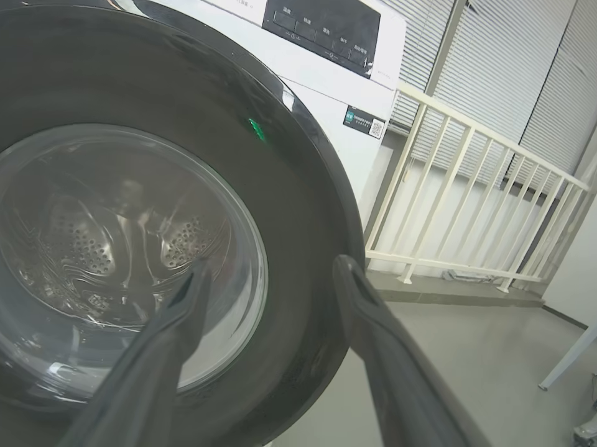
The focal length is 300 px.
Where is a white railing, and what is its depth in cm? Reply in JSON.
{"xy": [483, 249], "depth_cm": 223.2}
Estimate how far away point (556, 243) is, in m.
2.59
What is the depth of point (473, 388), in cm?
118.4
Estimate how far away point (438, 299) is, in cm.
197.7
